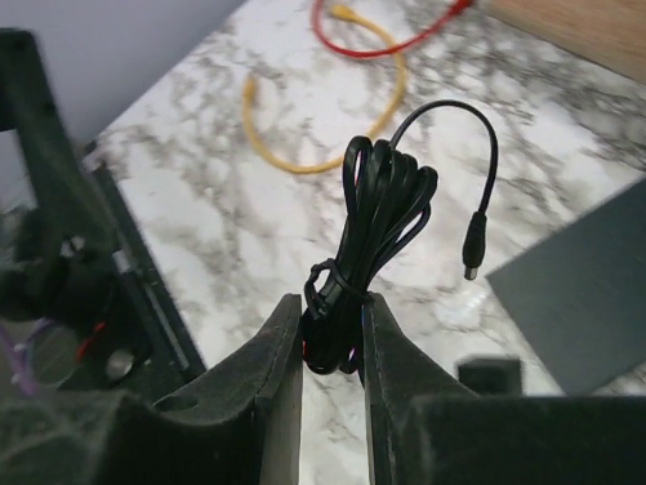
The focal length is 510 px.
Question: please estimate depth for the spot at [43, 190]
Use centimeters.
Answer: 27.1 centimeters.

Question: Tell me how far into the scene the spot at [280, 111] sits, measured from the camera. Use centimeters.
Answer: 55.5 centimeters.

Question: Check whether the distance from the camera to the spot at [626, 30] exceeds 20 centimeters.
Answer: Yes.

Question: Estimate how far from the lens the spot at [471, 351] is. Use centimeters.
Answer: 36.1 centimeters.

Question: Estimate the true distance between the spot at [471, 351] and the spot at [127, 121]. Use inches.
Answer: 21.2 inches.

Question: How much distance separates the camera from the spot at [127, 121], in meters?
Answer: 0.679 meters.

